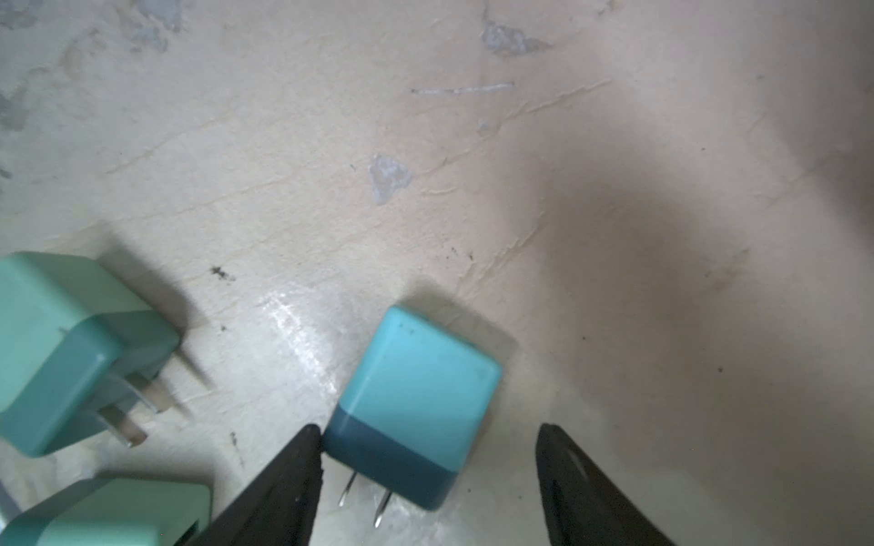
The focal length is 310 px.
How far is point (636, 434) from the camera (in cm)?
11.7
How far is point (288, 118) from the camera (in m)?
0.120
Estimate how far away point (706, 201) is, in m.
0.122
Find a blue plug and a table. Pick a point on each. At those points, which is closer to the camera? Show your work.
Blue plug: at (426, 377), depth ≈ 9.2 cm
Table: at (473, 142), depth ≈ 12.1 cm
Compare the depths: 9.2 < 12.1
Closer to the camera: blue plug
